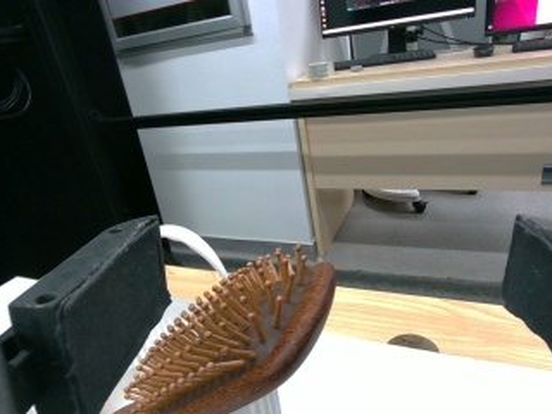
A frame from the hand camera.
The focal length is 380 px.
Can you tell how far the spot at pixel (166, 190) is from the camera? Report lengths in meters.
1.77

How far off is the spot at pixel (490, 342) from whoever took this picture? Report lengths in meters.
0.33

How far back from the lens is the spot at pixel (25, 183)? Report lengths in meters.
1.37

Does the spot at pixel (444, 112) appear deeper in the image than the spot at pixel (444, 37)?
No.

Looking at this photo, is the spot at pixel (211, 280) farther from the camera than the spot at pixel (6, 213)?
No.

Based on this photo, what's the distance between the spot at pixel (490, 342) and the spot at pixel (444, 112)? Report lengths in meters.
1.00

